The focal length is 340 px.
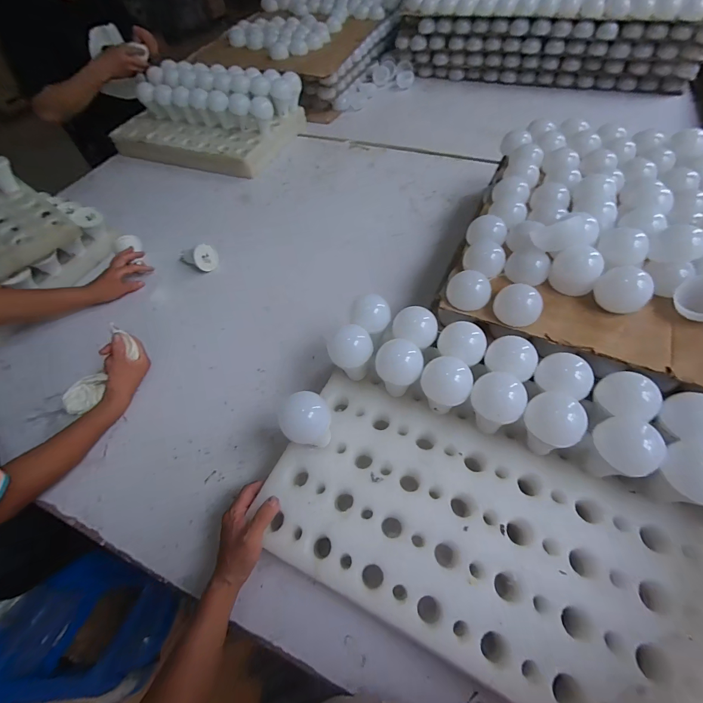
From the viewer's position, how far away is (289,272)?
85.7 centimetres

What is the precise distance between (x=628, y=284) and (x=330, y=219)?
2.249ft

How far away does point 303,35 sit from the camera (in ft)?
4.230

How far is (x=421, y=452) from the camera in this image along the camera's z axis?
1.596 ft

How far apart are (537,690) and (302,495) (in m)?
0.310

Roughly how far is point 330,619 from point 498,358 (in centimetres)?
40.5

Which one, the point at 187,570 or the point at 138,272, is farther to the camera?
the point at 138,272

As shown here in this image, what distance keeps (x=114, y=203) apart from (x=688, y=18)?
1.860 m

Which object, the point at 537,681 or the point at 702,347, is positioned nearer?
the point at 537,681

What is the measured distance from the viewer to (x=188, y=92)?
1100mm

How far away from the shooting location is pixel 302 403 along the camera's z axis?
440 millimetres

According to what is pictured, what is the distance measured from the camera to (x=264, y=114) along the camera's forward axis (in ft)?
3.420

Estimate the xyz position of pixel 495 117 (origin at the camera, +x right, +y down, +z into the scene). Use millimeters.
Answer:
(484, -787, 1153)

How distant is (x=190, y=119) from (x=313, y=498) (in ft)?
4.245

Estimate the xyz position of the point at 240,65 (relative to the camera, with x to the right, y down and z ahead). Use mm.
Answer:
(-384, -986, 1180)

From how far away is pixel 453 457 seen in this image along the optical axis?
18.77 inches

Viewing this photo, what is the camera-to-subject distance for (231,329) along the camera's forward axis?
0.730 metres

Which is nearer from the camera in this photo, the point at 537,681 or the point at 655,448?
the point at 537,681

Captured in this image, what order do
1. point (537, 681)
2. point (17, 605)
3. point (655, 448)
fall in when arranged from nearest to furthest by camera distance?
1. point (537, 681)
2. point (655, 448)
3. point (17, 605)

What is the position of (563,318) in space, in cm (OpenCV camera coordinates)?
(31.4, -4.9, 50.6)

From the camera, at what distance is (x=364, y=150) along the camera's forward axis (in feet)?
3.607

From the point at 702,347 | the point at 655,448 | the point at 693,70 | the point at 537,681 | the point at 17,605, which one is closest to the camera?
the point at 537,681

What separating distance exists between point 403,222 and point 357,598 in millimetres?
823
